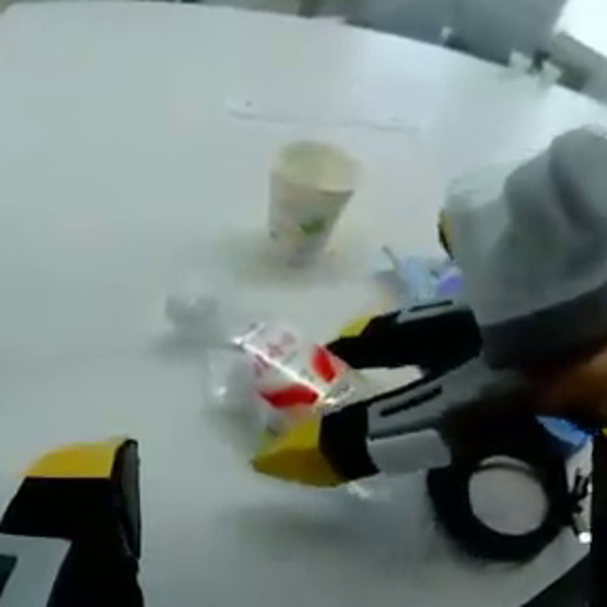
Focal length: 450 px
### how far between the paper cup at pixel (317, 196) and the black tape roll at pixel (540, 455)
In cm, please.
Close to 25.2 centimetres.

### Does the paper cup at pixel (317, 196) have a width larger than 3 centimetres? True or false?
True.

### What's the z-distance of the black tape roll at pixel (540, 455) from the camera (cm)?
It's 28.4 centimetres away.

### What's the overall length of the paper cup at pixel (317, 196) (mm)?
That's around 94 millimetres.

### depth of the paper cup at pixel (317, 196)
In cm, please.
Close to 32.3 centimetres.

